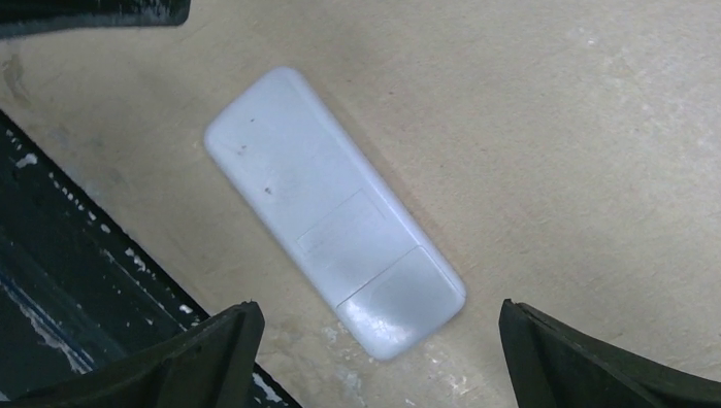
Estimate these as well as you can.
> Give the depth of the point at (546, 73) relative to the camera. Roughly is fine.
Somewhere near 0.19 meters.
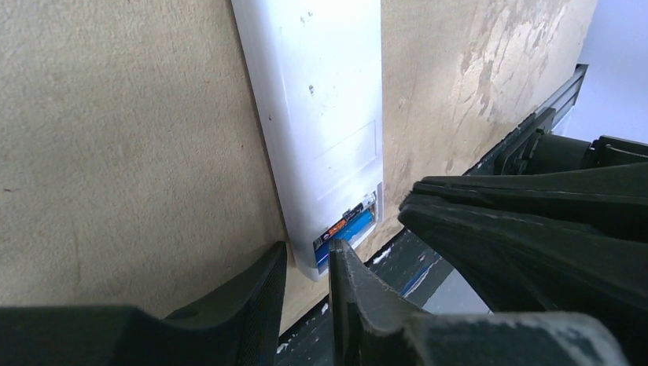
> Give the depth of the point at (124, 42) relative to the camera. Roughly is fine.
Somewhere near 0.08 meters.
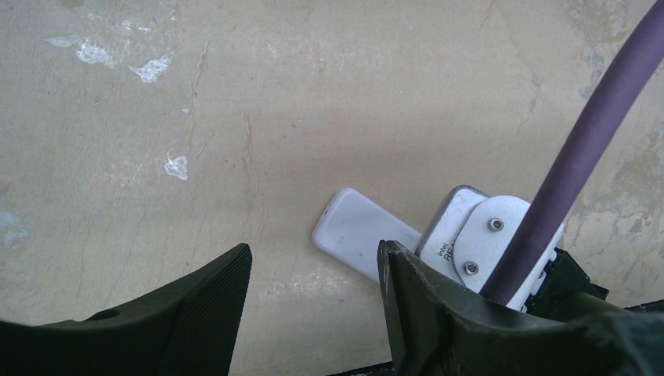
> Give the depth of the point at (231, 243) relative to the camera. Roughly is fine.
Somewhere near 0.25 meters.
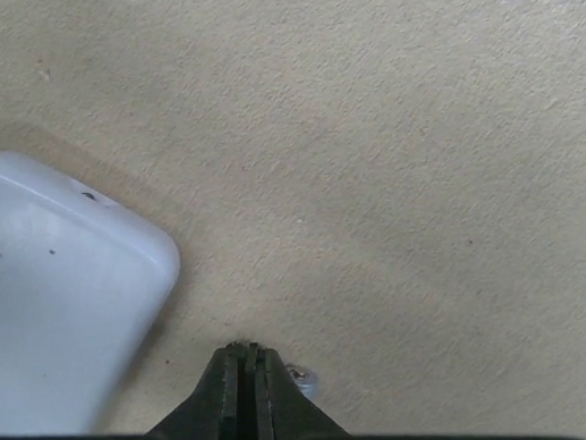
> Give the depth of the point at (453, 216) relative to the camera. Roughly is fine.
Somewhere near 0.15 meters.
